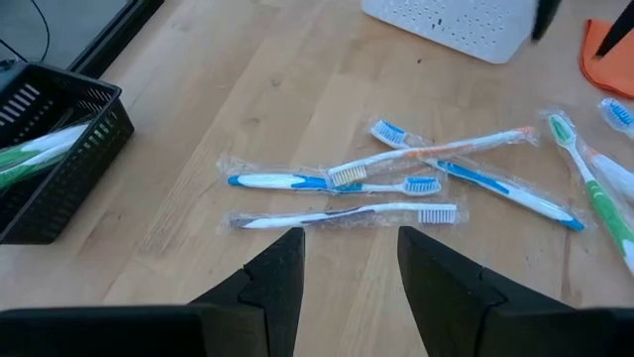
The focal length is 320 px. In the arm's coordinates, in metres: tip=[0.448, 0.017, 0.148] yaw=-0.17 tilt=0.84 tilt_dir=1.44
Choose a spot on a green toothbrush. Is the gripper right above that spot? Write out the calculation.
Green toothbrush: at (562, 130)
Going straight down, the gripper lands at: (341, 300)
Offset right in the picture ≈ 0.195 m
Offset up in the picture ≈ 0.135 m
Picture right, in the arm's axes = (cos(yaw), sin(yaw)) = (cos(-0.17), sin(-0.17)) = (0.986, -0.169)
Picture up, in the arm's axes = (-sin(yaw), cos(yaw)) = (0.169, 0.986)
Move = offset right × picture right + offset up × picture up = 0.195 × (0.986, -0.169) + 0.135 × (0.169, 0.986) = (0.215, 0.100) m
New position = tip + move = (0.448, 0.017) + (0.215, 0.100) = (0.663, 0.117) m
Distance to move = √(0.215² + 0.100²) = 0.237 m
Lined up (within 0.02 m)? 0.237 ≥ 0.02, so no
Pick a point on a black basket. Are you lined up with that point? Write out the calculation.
Black basket: at (52, 98)
Going straight down, the gripper lands at: (341, 300)
Offset right in the picture ≈ -0.285 m
Offset up in the picture ≈ 0.188 m
Picture right, in the arm's axes = (cos(yaw), sin(yaw)) = (cos(-0.17), sin(-0.17)) = (0.986, -0.169)
Picture up, in the arm's axes = (-sin(yaw), cos(yaw)) = (0.169, 0.986)
Move = offset right × picture right + offset up × picture up = -0.285 × (0.986, -0.169) + 0.188 × (0.169, 0.986) = (-0.249, 0.234) m
New position = tip + move = (0.448, 0.017) + (-0.249, 0.234) = (0.199, 0.251) m
Distance to move = √((-0.249)² + 0.234²) = 0.342 m
Lined up (within 0.02 m)? 0.342 ≥ 0.02, so no
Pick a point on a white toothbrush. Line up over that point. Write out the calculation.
White toothbrush: at (434, 213)
Going straight down, the gripper lands at: (341, 300)
Offset right in the picture ≈ 0.076 m
Offset up in the picture ≈ 0.064 m
Picture right, in the arm's axes = (cos(yaw), sin(yaw)) = (cos(-0.17), sin(-0.17)) = (0.986, -0.169)
Picture up, in the arm's axes = (-sin(yaw), cos(yaw)) = (0.169, 0.986)
Move = offset right × picture right + offset up × picture up = 0.076 × (0.986, -0.169) + 0.064 × (0.169, 0.986) = (0.086, 0.050) m
New position = tip + move = (0.448, 0.017) + (0.086, 0.050) = (0.534, 0.067) m
Distance to move = √(0.086² + 0.050²) = 0.099 m
Lined up before the move (within 0.02 m)? 0.099 ≥ 0.02, so no
